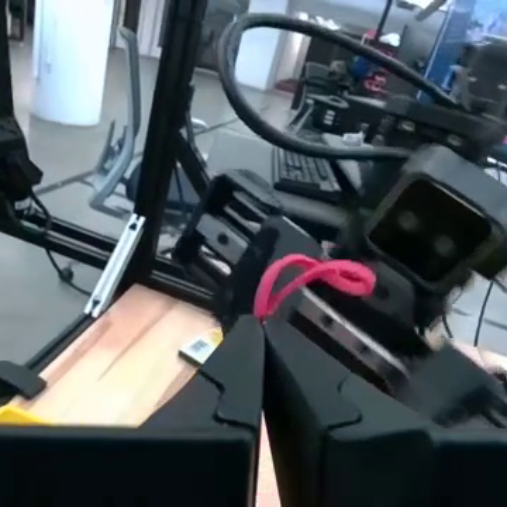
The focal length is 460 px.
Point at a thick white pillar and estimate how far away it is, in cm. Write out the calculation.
Position in the image: (72, 23)
Edges: (33, 61), (105, 62)
Span in the image = √((105 − 33)² + (62 − 61)²) = 72 px
True span ≈ 58.9 cm
Distance from the camera = focal length × true span / span in the image = 460 × 58.9 / 72 = 376.3 cm
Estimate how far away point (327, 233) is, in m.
0.969
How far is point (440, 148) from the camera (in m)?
0.210
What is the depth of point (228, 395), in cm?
6.7
